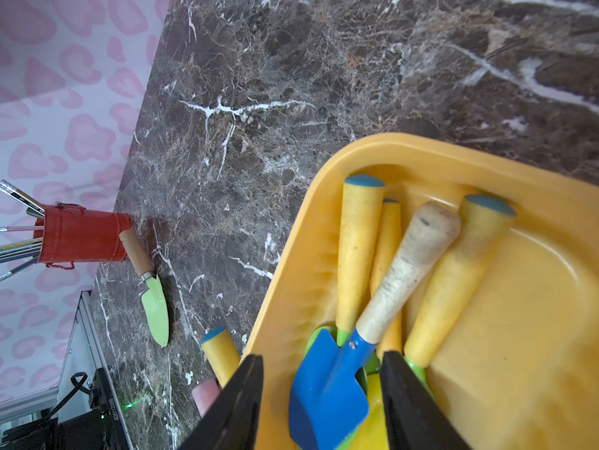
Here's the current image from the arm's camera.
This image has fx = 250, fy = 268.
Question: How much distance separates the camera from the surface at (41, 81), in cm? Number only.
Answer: 47.0

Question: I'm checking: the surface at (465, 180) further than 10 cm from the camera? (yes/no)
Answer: Yes

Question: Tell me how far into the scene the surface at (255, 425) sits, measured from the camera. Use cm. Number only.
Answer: 9.1

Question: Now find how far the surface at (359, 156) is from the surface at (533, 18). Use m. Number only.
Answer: 0.136

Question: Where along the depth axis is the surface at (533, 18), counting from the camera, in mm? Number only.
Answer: 145

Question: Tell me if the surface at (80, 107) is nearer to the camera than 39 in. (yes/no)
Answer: Yes

